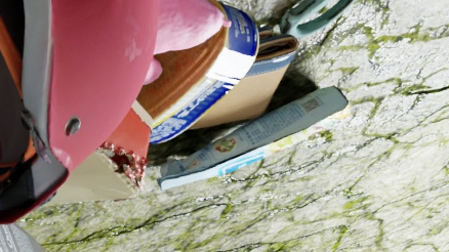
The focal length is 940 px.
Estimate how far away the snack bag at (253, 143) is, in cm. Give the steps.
Opposite edges: (159, 186), (346, 98)
Actual span ≈ 19.7 cm
Apparent span = √((346 - 159)² + (186 - 98)²) = 207 px
Depth = focal length · actual span / apparent span = 940 · 19.7 / 207 = 89.5 cm
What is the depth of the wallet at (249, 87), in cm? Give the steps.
Opposite edges: (190, 128), (298, 40)
Actual span ≈ 12.3 cm
Apparent span = √((298 - 190)² + (128 - 40)²) = 139 px
Depth = focal length · actual span / apparent span = 940 · 12.3 / 139 = 83.2 cm
